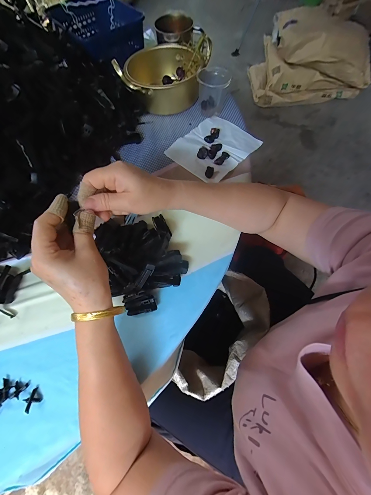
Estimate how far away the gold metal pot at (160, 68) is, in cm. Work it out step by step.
Endpoints: (112, 67), (211, 41)
Actual size: about 23.1 cm
Size in pixels = sqrt((211 - 112)^2 + (67 - 41)^2) = 102 px
Focal length: about 220 px
Distance from the camera = focal length * actual size / size in pixels = 220 * 23.1 / 102 = 49.8 cm
